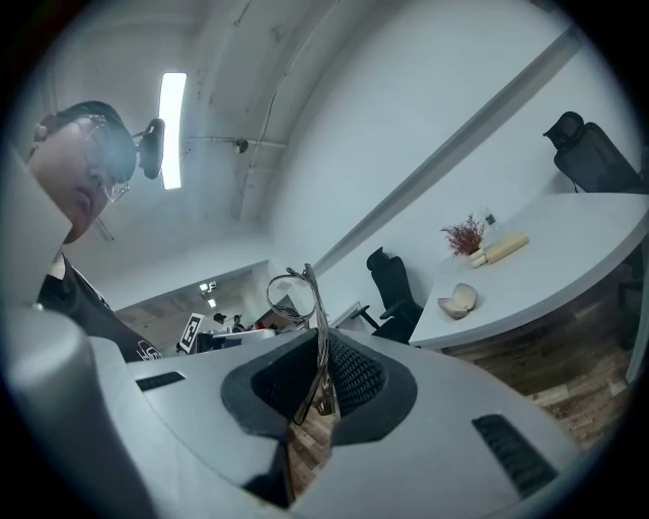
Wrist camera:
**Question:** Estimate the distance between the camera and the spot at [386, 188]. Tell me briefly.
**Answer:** Approximately 1.19 metres.

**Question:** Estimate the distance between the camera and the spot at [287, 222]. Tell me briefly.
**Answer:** Approximately 2.38 metres.

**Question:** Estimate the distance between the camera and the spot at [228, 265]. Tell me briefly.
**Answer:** Approximately 2.39 metres.

